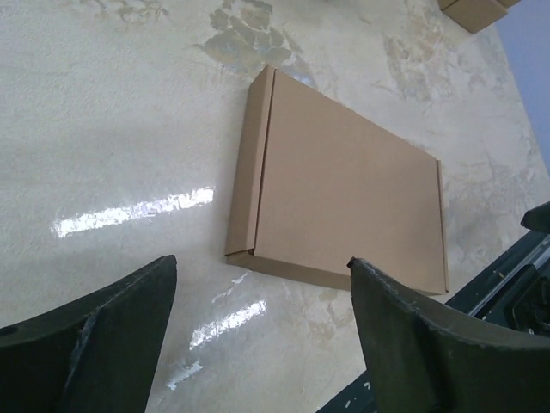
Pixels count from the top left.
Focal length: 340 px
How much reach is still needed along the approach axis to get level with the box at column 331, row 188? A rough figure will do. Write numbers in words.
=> Eighty-seven millimetres
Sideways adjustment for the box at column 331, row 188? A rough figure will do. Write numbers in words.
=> Right: forty-five millimetres
